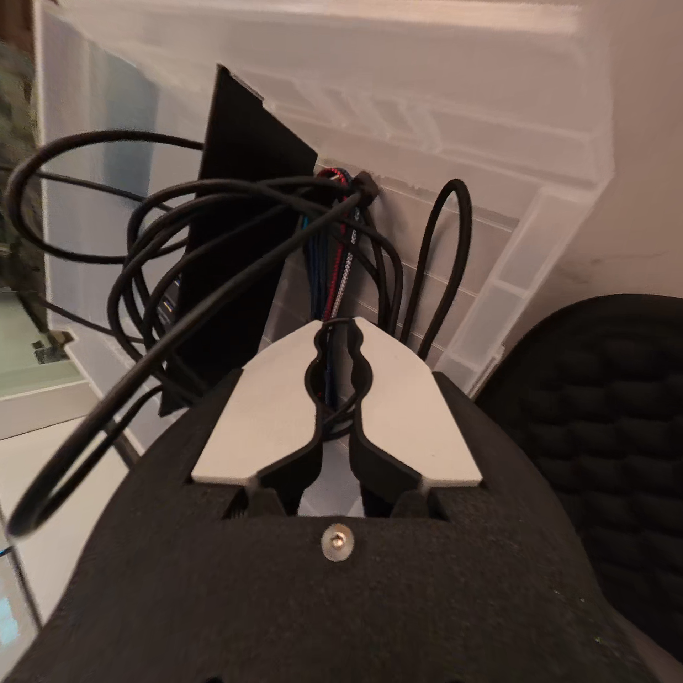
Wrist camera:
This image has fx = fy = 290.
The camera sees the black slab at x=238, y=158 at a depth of 14.5 centimeters.
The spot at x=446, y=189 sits 13.0 centimeters from the camera.
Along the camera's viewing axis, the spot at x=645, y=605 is 12.0 centimeters out.
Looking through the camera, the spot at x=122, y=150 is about 32.3 centimeters away.
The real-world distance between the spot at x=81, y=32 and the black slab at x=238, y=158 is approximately 13.6 centimeters.
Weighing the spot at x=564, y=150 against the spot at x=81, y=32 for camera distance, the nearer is the spot at x=564, y=150.
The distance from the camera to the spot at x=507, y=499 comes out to 6.0 centimeters.
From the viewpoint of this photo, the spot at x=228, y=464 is 6.5 centimeters away.
